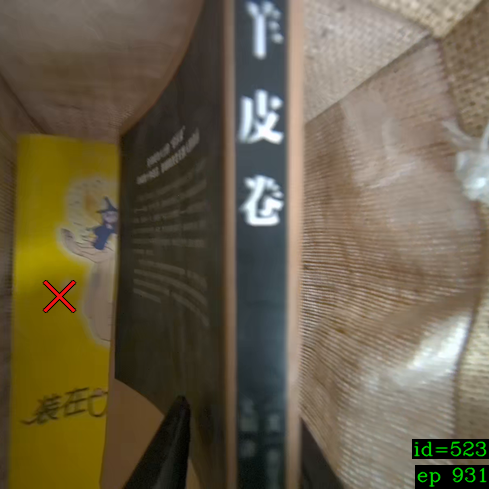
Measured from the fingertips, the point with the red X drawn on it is 150 millimetres away.
